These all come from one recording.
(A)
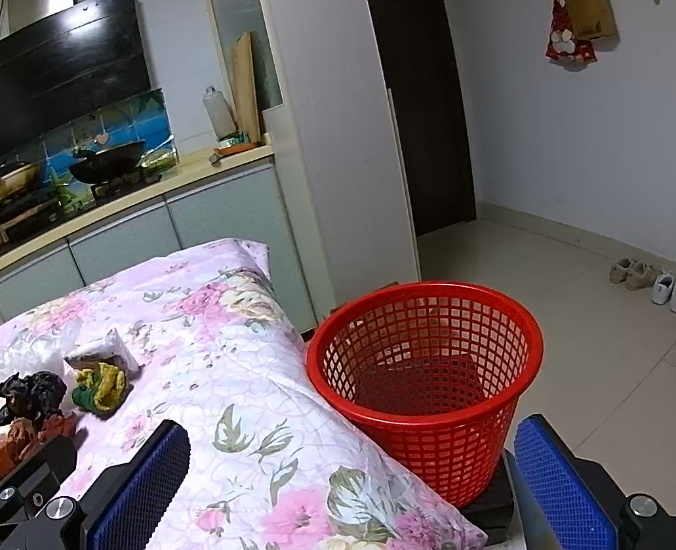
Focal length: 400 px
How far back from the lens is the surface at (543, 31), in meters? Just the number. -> 1.53
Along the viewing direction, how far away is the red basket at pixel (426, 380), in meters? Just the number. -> 0.45
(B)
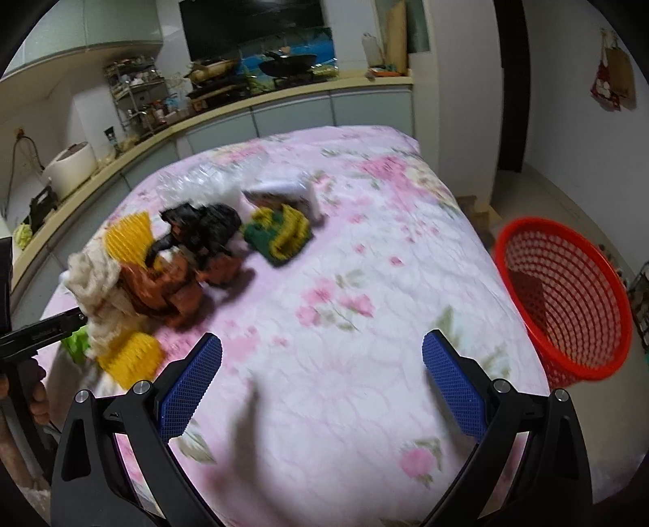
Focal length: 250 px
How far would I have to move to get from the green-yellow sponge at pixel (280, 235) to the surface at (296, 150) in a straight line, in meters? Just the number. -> 0.28
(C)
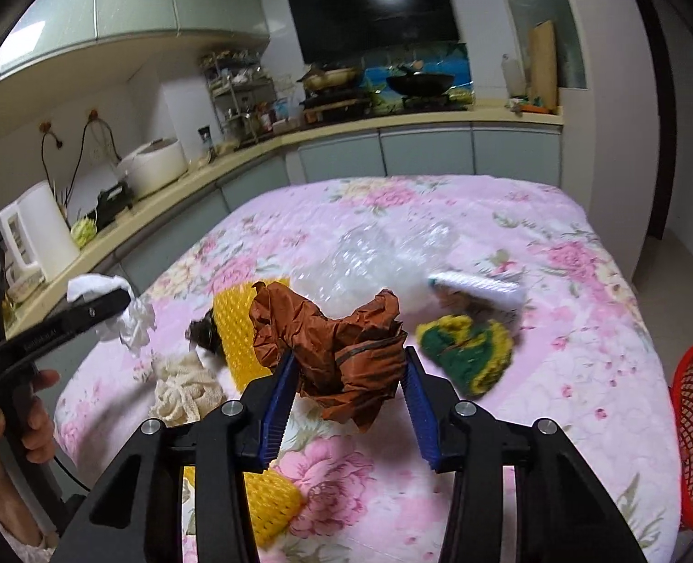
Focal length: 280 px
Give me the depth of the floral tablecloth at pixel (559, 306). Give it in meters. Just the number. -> 0.19
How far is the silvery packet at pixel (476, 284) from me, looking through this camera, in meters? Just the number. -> 0.18
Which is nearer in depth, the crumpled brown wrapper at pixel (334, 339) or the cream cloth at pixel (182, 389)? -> crumpled brown wrapper
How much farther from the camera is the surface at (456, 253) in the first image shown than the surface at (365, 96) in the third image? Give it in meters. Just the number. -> 0.89
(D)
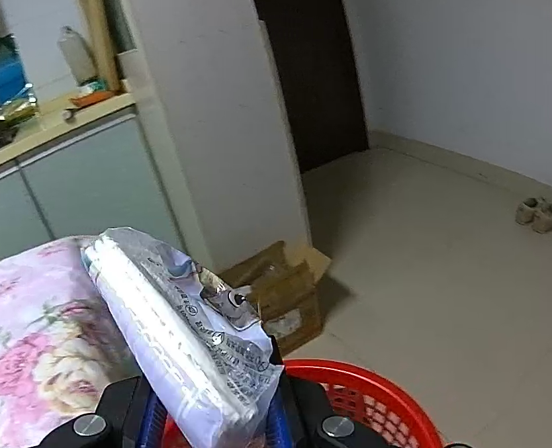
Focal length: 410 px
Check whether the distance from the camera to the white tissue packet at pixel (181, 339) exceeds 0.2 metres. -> no
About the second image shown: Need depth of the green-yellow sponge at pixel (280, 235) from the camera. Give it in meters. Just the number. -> 0.20
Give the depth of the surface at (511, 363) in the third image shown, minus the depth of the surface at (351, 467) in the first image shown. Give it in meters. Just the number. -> -0.05
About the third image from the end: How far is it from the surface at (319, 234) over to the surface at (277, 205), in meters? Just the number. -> 0.05
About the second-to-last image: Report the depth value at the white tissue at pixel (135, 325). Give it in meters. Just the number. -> 0.17
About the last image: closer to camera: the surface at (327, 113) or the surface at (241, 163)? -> surface at (241, 163)
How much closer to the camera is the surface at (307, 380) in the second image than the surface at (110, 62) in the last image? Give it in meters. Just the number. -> 0.92
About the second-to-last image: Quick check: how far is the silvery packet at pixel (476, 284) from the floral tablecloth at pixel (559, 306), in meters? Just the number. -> 0.09
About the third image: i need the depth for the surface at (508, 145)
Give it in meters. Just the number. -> 0.86
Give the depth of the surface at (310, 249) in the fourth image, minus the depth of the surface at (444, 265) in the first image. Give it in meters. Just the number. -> -0.76
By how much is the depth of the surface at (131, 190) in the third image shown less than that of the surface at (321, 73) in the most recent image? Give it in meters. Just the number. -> 1.27
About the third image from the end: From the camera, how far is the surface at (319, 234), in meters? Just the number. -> 0.23
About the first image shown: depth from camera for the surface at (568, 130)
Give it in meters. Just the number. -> 1.68
